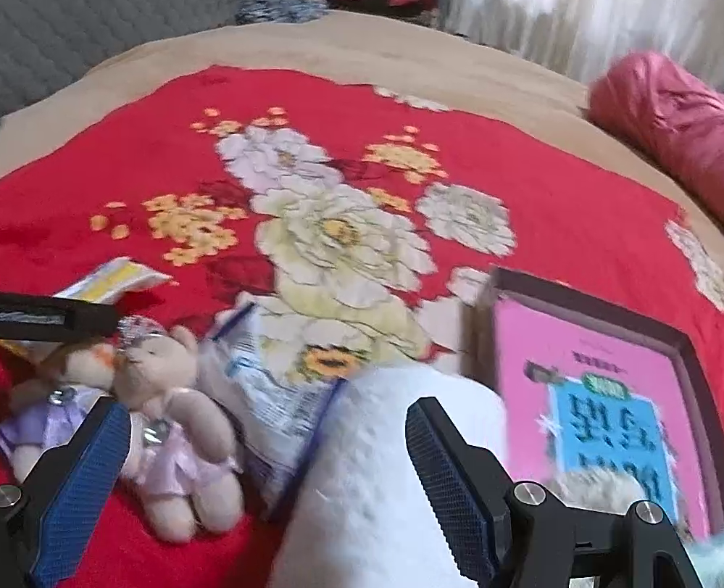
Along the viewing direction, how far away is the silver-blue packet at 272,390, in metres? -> Estimated at 0.198 m.
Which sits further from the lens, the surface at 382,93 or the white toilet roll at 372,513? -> I'd go with the surface at 382,93.
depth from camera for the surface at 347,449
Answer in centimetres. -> Around 16.5 cm.
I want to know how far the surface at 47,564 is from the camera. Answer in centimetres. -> It's roughly 5.2 cm from the lens.
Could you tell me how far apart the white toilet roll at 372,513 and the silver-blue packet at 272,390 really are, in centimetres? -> approx 8.1 cm
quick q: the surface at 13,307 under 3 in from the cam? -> nope
